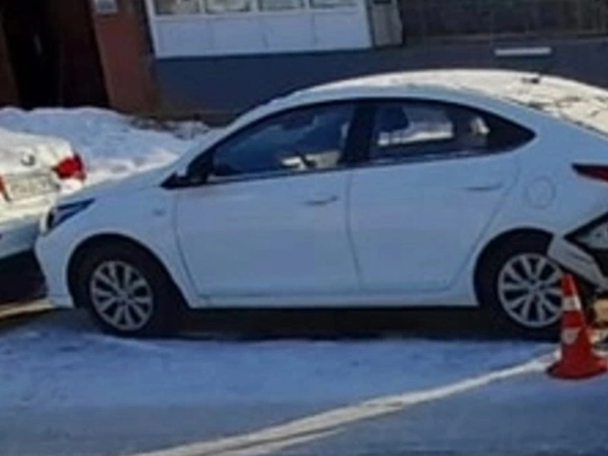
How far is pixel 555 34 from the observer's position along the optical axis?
65.8 feet

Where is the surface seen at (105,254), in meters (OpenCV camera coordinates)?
(-1.23, 0.18, 8.49)

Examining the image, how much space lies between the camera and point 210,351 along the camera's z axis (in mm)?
8051

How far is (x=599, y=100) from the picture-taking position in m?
8.09

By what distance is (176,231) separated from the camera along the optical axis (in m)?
8.24

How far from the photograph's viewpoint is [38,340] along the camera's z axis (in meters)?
8.69

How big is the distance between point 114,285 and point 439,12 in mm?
13804

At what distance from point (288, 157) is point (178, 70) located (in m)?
13.3

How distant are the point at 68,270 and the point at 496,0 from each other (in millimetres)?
13762

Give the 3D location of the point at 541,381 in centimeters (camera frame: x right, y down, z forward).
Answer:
(125, 81, 672)

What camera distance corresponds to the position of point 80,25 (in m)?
23.3

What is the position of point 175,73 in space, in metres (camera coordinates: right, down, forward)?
(-1.95, -2.40, 21.14)

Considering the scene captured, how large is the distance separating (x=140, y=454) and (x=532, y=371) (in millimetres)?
2110

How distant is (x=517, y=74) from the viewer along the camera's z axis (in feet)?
27.5

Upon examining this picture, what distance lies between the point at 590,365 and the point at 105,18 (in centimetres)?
1616

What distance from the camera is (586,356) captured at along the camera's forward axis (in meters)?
6.78

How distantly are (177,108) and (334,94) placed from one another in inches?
523

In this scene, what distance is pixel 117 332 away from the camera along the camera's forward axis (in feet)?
28.2
